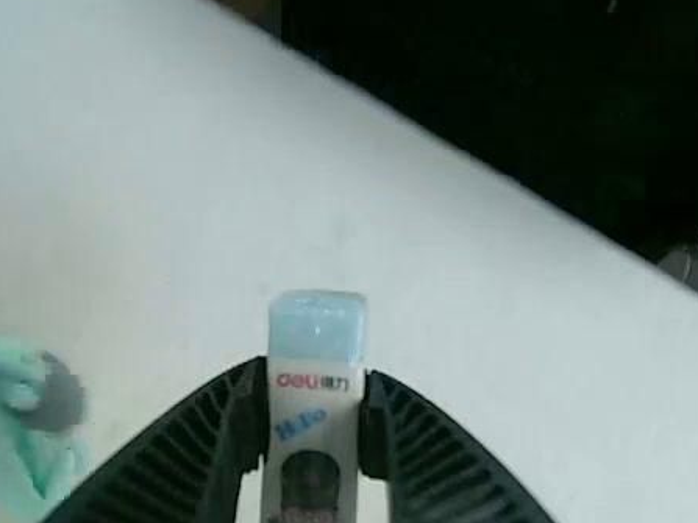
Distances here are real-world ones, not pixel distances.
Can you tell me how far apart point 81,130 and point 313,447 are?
313mm

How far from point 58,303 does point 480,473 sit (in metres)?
0.289

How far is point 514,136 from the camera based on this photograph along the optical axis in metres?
0.607

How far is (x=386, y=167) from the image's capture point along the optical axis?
0.426 meters

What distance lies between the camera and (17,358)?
1.066 feet

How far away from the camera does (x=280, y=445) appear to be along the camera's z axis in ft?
0.410

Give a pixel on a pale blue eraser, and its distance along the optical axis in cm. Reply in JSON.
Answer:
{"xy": [314, 439], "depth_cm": 12.6}

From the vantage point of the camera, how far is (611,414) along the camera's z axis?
0.395m

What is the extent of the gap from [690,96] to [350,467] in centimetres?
47.6

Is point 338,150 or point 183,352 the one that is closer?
point 183,352

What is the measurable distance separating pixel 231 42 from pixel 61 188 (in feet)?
0.466

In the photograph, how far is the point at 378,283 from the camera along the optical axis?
1.283 feet

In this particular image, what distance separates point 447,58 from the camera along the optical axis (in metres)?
0.582

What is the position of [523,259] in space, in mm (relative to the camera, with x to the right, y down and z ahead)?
(105, -1, 423)

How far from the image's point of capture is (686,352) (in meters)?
0.427

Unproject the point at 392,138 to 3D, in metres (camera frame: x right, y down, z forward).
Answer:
(0.027, -0.076, 0.437)

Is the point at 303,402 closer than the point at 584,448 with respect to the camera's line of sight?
Yes

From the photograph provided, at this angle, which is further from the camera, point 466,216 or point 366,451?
point 466,216
